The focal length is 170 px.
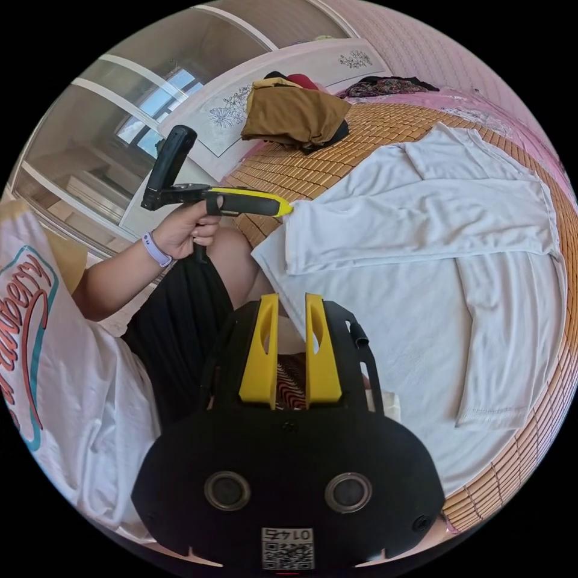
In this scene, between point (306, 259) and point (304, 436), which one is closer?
point (304, 436)

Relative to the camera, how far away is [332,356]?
2.86 inches

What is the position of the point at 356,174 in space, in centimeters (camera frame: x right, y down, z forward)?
(11.0, -19.2, 21.6)

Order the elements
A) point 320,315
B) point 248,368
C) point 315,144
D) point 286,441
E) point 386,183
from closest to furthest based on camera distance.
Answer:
point 286,441 → point 248,368 → point 320,315 → point 386,183 → point 315,144

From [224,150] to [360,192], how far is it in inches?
31.68

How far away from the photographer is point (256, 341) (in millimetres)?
80

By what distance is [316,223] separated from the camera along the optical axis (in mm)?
207

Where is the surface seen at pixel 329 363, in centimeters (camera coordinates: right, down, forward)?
(1.9, 3.0, 7.0)

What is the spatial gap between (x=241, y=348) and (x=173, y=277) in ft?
0.87

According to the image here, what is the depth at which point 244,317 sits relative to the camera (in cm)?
9.3

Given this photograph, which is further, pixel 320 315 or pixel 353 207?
pixel 353 207

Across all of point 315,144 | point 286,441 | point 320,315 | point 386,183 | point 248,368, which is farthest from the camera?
point 315,144

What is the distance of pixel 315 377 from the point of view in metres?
0.06

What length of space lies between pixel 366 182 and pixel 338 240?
123 mm

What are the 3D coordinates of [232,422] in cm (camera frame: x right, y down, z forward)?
(-1.8, 4.2, 4.5)

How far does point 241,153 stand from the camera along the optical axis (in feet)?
2.14

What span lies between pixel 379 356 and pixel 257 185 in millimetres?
477

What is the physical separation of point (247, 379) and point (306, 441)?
0.112 feet

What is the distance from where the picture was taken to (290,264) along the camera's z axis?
209mm

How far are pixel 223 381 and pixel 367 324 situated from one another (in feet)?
0.46

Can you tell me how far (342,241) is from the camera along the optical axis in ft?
0.64

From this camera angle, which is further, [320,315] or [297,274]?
[297,274]

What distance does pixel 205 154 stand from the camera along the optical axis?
0.59m
